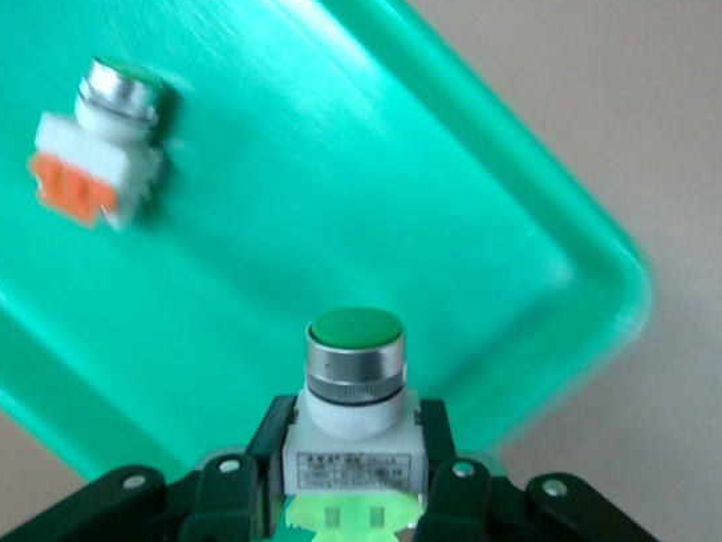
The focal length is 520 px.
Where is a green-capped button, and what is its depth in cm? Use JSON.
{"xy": [355, 327], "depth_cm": 14.0}
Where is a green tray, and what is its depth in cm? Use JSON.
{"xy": [349, 170], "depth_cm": 22.1}
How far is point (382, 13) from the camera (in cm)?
18.4
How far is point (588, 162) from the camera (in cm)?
21.4
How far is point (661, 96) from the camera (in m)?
0.205
